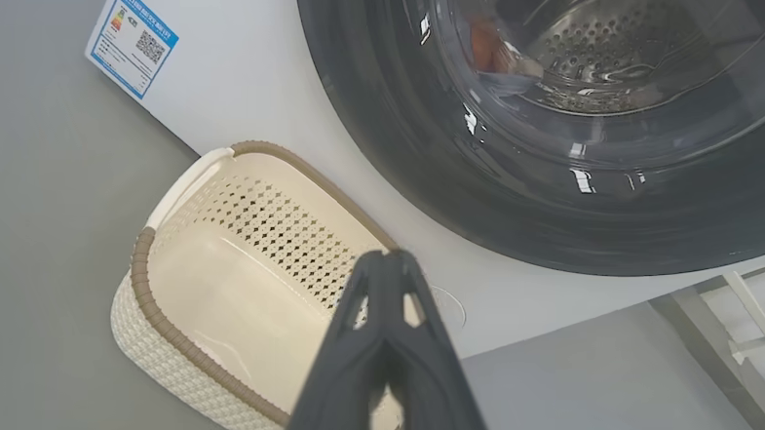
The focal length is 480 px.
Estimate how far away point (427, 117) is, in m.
0.401
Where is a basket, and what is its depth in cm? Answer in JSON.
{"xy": [254, 241], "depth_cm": 51.8}
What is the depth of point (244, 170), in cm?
47.4
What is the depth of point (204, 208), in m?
0.497
